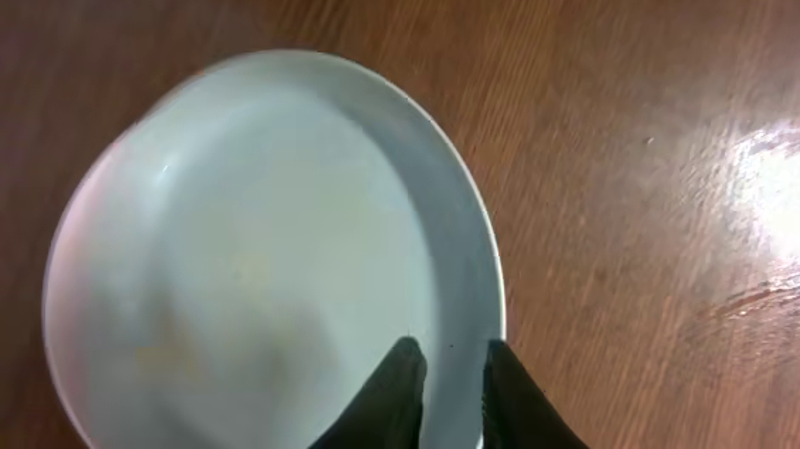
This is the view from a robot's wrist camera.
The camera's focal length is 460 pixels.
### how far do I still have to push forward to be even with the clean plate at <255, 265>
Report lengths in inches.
About 4.3 in.

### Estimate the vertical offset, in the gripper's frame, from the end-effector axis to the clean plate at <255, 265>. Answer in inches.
You'd move 2.0 in down.

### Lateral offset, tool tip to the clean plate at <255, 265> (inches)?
About 3.6 in to the left.

